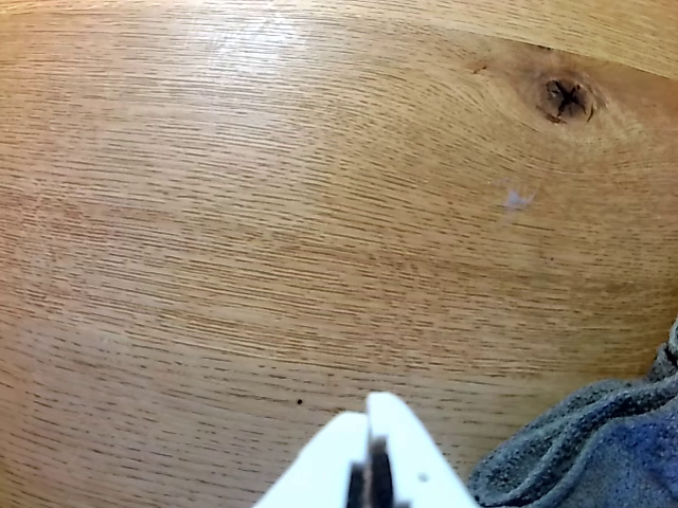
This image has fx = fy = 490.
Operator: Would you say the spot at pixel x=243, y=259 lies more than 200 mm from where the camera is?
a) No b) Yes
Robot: a
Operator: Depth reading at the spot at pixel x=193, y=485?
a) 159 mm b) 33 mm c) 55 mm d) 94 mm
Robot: d
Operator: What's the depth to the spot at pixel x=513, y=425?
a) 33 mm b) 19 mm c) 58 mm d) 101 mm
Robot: d
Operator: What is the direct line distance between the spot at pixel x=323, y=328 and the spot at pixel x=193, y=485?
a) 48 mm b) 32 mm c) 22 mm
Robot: a
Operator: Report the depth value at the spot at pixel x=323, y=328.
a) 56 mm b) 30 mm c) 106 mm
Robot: c
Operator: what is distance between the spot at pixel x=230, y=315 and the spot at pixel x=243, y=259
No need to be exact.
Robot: 13 mm
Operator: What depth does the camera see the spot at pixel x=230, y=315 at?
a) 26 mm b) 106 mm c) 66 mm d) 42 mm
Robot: b
